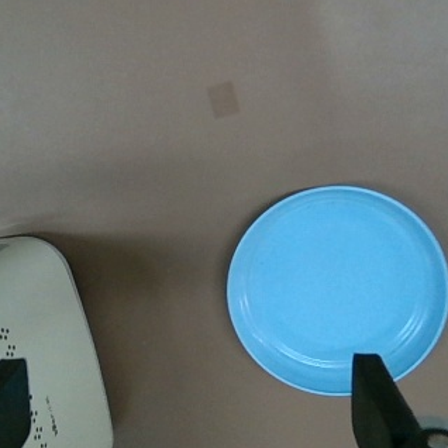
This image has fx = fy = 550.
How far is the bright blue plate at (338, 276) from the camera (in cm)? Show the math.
Real size ~ 19.7 cm
Edge pixels: (232, 321), (443, 255)
Size in the image = sqrt((443 - 232)**2 + (321 - 255)**2) = 221 px
Distance = focal length * real size / size in the image = 550 * 19.7 / 221 = 49.0 cm
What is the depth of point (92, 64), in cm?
50.0
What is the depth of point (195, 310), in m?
0.525
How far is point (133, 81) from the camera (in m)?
0.500
